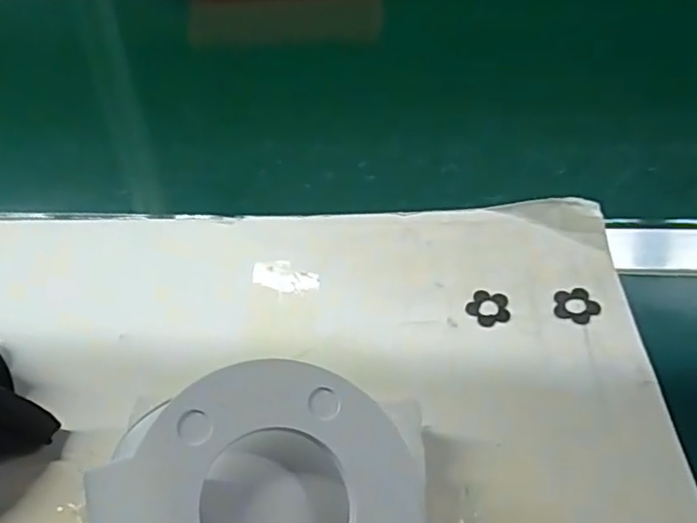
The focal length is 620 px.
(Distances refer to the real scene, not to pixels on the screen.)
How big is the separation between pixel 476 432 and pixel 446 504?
4.6cm

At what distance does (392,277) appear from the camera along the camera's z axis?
0.419 meters

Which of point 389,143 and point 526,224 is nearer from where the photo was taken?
point 526,224

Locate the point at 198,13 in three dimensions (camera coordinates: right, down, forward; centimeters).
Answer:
(-18.6, -30.3, 76.7)

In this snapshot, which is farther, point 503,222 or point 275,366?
point 503,222

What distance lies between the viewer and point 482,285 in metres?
0.414

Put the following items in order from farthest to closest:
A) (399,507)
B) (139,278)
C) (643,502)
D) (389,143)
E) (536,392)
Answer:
(389,143), (139,278), (536,392), (643,502), (399,507)

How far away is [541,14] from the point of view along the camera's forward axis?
695 mm

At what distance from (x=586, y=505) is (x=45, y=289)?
1.148ft

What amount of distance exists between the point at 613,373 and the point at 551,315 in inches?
1.94

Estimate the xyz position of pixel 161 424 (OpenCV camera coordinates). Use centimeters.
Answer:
(-5.8, 5.1, 18.5)

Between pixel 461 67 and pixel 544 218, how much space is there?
1.140ft

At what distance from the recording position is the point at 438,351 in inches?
14.84

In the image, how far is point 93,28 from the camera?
0.756 m

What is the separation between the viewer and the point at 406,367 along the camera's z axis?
1.202 ft

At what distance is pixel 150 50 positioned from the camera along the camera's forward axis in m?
0.783

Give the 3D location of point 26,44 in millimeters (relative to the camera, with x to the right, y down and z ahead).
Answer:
(-379, -254, 712)

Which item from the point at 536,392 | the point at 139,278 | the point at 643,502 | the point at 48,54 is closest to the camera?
the point at 643,502

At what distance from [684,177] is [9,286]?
48.4cm

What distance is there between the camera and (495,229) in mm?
441

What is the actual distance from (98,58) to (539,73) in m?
0.526

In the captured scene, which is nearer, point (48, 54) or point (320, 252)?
point (320, 252)

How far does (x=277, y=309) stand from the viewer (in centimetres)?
39.8
